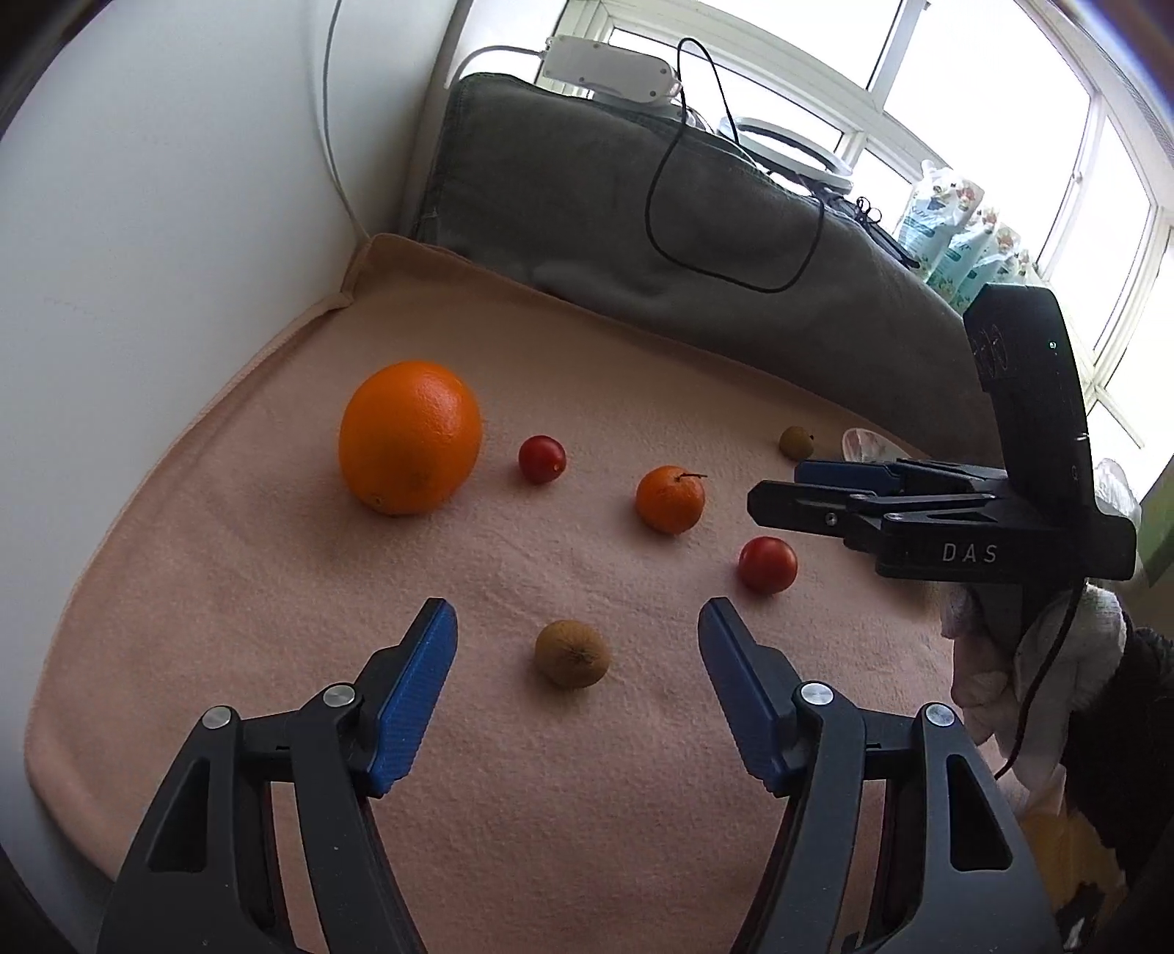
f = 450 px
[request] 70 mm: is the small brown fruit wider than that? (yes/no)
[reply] no
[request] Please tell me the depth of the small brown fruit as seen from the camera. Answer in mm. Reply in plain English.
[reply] About 152 mm.
